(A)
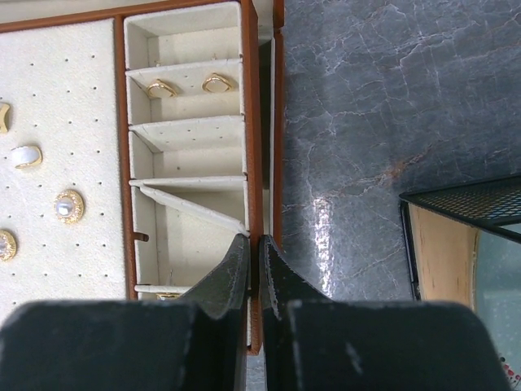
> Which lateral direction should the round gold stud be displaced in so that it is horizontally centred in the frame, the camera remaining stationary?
Right.
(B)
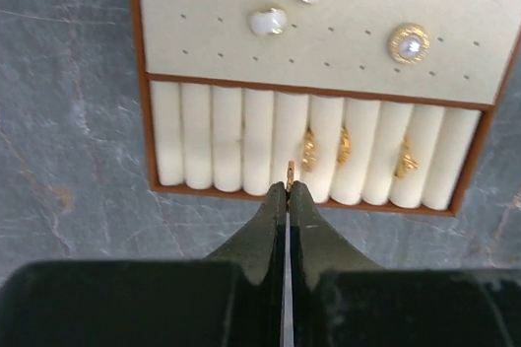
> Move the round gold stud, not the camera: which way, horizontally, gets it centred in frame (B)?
Left.
